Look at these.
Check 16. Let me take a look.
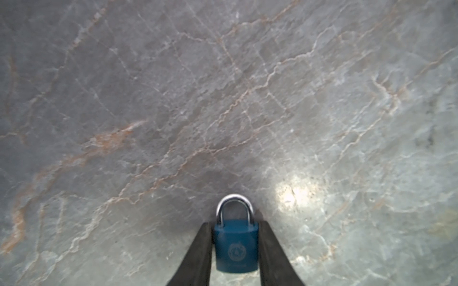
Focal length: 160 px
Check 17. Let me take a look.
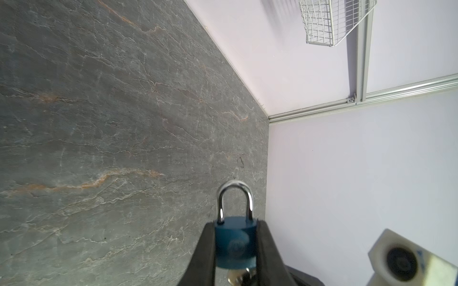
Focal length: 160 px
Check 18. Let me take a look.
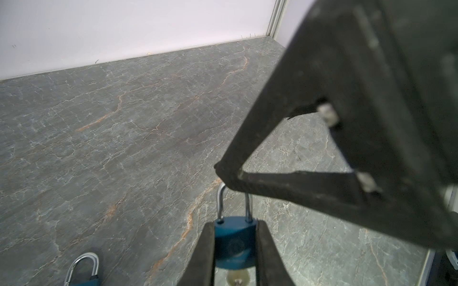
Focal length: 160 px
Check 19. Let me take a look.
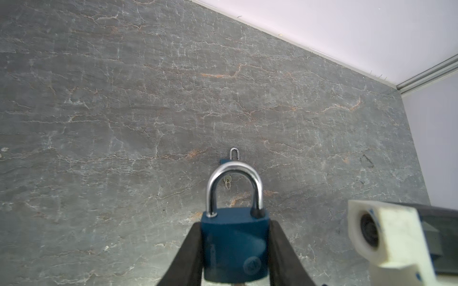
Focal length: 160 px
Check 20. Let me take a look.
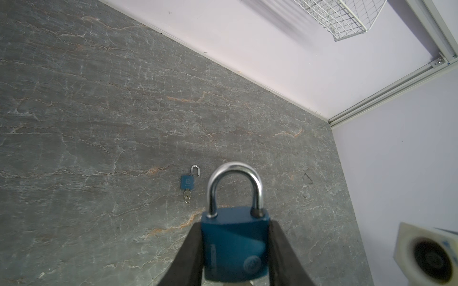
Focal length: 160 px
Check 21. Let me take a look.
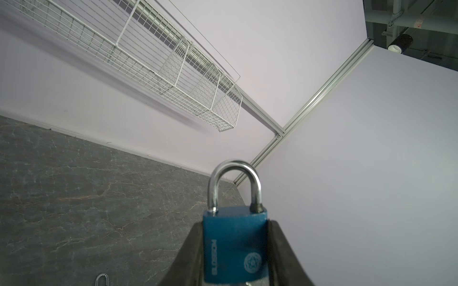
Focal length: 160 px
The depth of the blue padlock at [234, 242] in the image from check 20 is 8cm.
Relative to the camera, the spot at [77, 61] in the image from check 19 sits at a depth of 29cm.
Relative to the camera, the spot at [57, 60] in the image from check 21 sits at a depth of 38cm.
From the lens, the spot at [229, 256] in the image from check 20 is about 7cm away.
